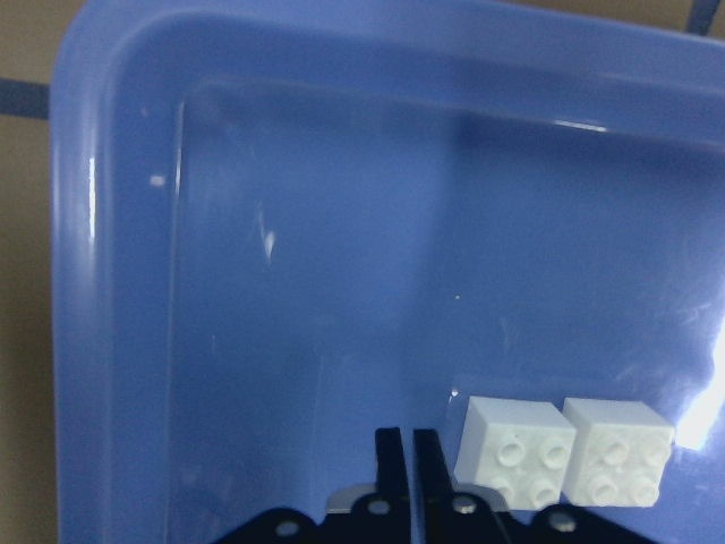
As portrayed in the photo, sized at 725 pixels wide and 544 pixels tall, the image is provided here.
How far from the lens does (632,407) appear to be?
0.631 ft

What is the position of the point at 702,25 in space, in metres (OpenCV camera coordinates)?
(0.111, -0.082, 0.172)

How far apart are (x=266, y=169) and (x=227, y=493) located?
0.379ft

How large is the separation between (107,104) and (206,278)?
0.198 feet

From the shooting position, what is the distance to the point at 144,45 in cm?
12.8

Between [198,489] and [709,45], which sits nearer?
[709,45]

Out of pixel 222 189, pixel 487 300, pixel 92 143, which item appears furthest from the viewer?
pixel 487 300

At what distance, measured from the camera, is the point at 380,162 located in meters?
0.167

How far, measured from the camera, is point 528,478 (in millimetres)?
177

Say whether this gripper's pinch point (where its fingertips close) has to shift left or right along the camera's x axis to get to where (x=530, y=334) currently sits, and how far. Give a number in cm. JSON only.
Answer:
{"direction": "right", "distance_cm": 4.7}

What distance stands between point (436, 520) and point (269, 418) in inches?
3.51

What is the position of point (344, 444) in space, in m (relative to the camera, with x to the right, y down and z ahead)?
(-0.007, 0.062, 0.190)

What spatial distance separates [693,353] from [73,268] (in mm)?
213

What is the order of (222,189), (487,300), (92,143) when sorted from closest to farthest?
(92,143) < (222,189) < (487,300)

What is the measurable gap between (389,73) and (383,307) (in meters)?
0.075

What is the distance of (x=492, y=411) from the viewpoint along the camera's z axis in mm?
181

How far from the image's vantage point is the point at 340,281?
0.574ft

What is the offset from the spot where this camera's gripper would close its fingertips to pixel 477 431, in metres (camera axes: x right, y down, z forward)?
(0.026, -0.004, 0.020)

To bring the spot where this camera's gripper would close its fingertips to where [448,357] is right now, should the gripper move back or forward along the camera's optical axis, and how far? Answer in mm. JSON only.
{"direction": "forward", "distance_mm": 27}

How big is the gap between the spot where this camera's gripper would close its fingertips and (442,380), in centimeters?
3.8

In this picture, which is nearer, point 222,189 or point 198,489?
point 222,189

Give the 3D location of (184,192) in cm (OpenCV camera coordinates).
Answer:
(-5.6, -2.5, 16.2)

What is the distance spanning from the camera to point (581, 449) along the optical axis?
7.06 inches

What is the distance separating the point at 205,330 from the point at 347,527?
3.43 inches

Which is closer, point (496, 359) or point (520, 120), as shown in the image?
point (520, 120)

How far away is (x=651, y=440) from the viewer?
18.2cm

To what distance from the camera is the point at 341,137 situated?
0.164 m
